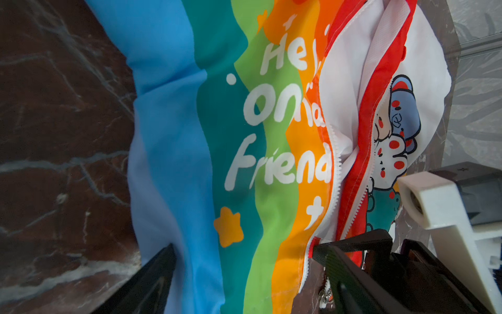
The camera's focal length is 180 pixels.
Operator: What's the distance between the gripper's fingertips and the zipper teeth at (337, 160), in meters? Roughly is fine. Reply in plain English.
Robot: The distance separating the zipper teeth at (337, 160) from the fingertips is 0.11 m.
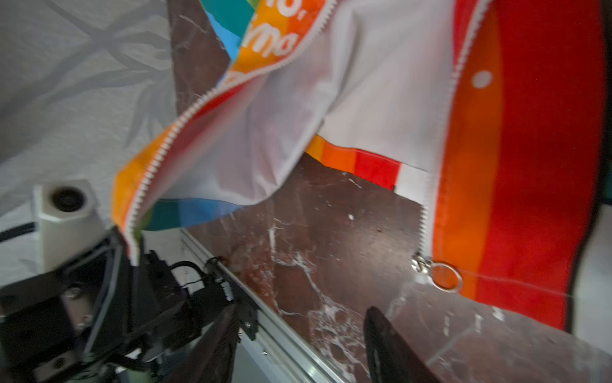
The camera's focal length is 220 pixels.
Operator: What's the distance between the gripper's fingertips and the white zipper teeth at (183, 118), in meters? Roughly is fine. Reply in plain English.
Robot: The distance separating the white zipper teeth at (183, 118) from the fingertips is 0.11 m.
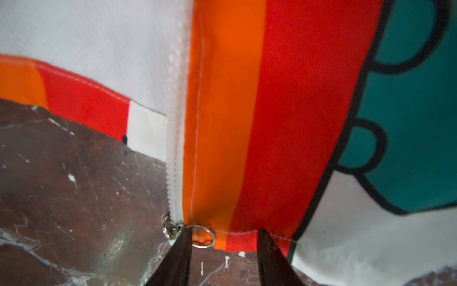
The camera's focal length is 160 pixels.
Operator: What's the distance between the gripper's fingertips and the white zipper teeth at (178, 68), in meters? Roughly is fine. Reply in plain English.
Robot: The distance separating the white zipper teeth at (178, 68) from the fingertips is 0.09 m.
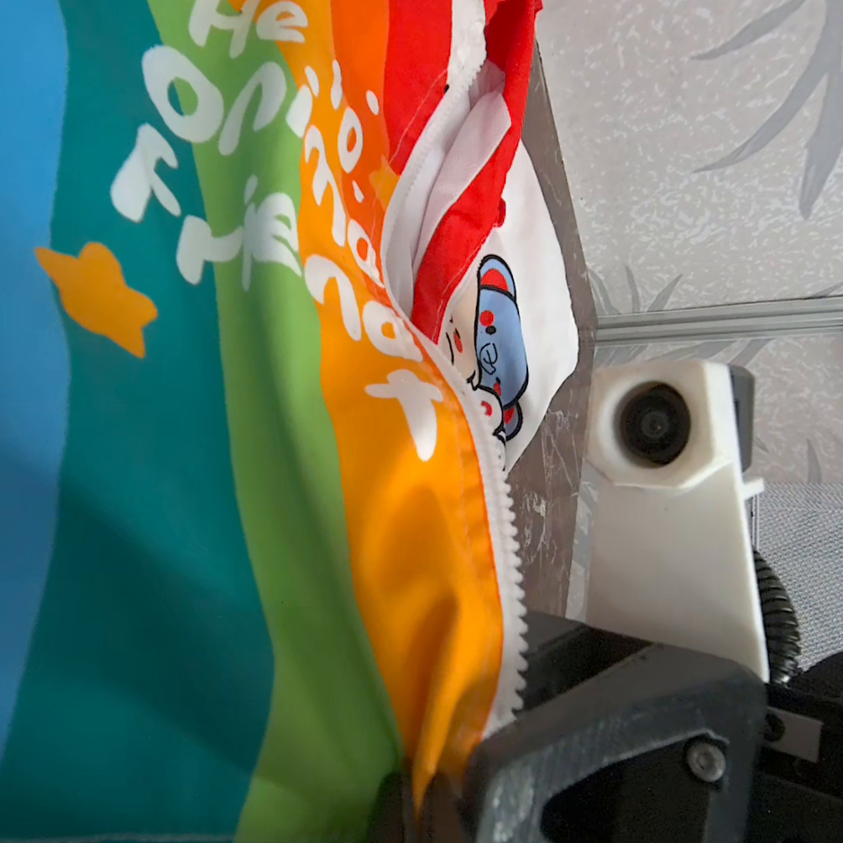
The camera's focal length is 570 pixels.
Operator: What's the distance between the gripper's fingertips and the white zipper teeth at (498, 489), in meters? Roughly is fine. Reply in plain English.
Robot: The distance separating the white zipper teeth at (498, 489) from the fingertips is 0.06 m.
